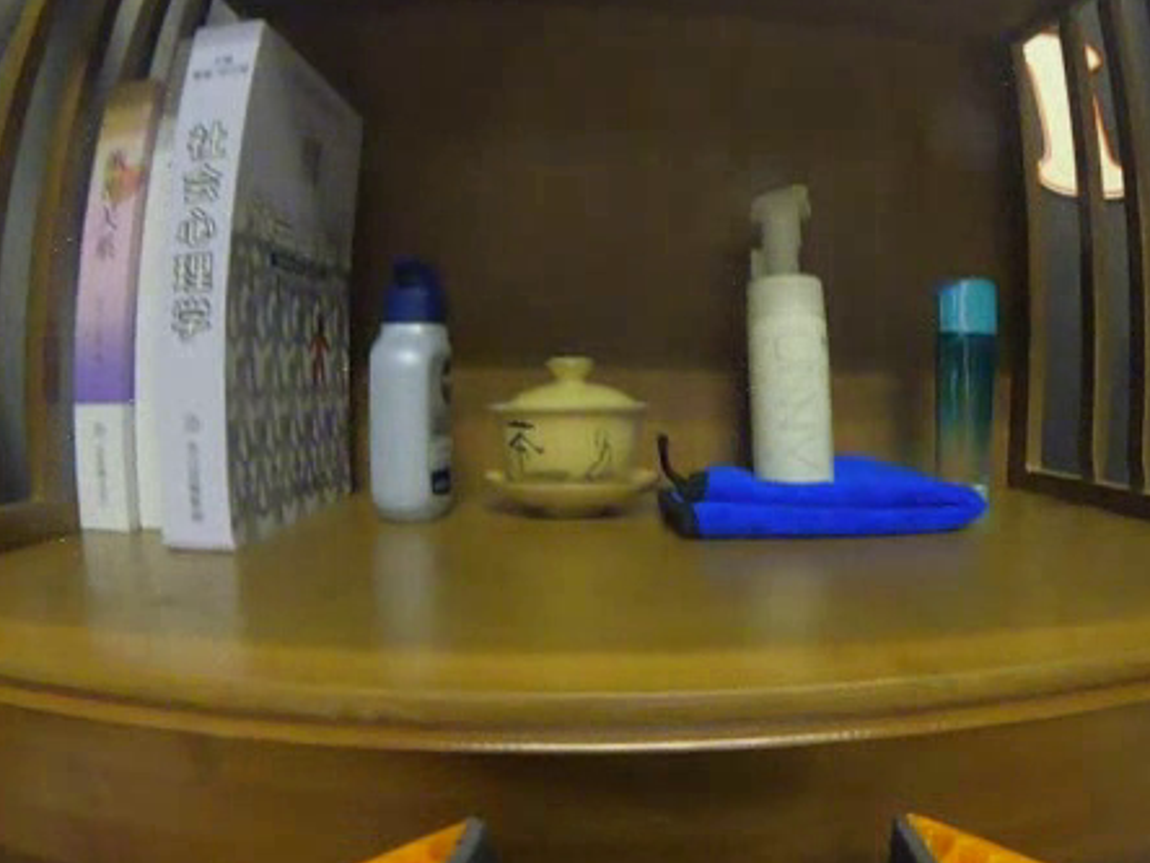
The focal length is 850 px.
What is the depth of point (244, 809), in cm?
15.7
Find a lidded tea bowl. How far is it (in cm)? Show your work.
Position in the image: (571, 439)
Opposite edges: (496, 436), (653, 436)
Size in pixels = 653 - 496 = 157 px
True size ≈ 7.8 cm
Distance = focal length * true size / size in pixels = 850 * 7.8 / 157 = 42.2 cm
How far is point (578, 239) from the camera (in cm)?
50.6
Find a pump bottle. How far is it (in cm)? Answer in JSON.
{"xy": [788, 353], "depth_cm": 44.5}
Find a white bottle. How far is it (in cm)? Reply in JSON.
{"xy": [410, 402], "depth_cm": 37.9}
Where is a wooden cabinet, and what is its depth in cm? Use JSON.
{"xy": [617, 807], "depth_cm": 16.7}
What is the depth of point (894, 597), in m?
0.267
